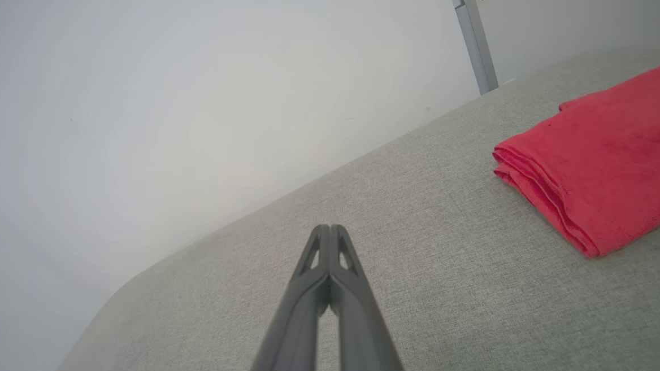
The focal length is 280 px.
Tell me the distance from the viewpoint to the spot at (x=470, y=326).
(A) 34 centimetres
(B) 5 centimetres
(C) 9 centimetres
(D) 18 centimetres
D
How far off is the spot at (x=573, y=351) from whoever took this picture?
(A) 9 centimetres
(B) 21 centimetres
(C) 14 centimetres
(D) 6 centimetres
C
What distance is the spot at (x=206, y=23) from the camera at?
(A) 22 centimetres
(B) 105 centimetres
(C) 48 centimetres
C
Say which is more distant from the camera: the spot at (x=434, y=152) or the spot at (x=83, y=59).
(A) the spot at (x=434, y=152)
(B) the spot at (x=83, y=59)
B
Estimate depth: the spot at (x=503, y=254).
(A) 20 centimetres
(B) 9 centimetres
A
Kindly provide the distance between the spot at (x=206, y=23) and the spot at (x=621, y=120).
(A) 429 centimetres
(B) 56 centimetres
(C) 218 centimetres
(D) 111 centimetres
B
Less than 10 centimetres between the lens and the spot at (x=621, y=120)?
(A) Yes
(B) No
B
How much distance lies between the spot at (x=470, y=326) and the spot at (x=503, y=254), point to point?
(A) 25 centimetres
(B) 12 centimetres
(C) 3 centimetres
(D) 6 centimetres
D
